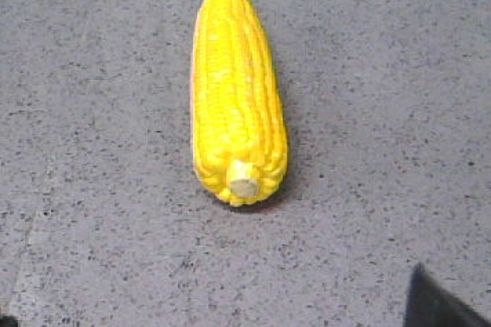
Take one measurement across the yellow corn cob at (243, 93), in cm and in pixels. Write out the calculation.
True size: about 4.6 cm
Edge pixels: (192, 93), (277, 93)
Apparent size = 277 - 192 = 85 px
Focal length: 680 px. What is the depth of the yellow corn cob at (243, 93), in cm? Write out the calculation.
Depth = focal length * true size / apparent size = 680 * 4.6 / 85 = 36.8 cm
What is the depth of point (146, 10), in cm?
48.9
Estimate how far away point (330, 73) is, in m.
0.437
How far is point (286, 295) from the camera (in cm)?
32.7
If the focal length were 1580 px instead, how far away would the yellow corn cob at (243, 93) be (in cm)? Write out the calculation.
Depth = focal length * true size / apparent size = 1580 * 4.6 / 85 = 85.5 cm
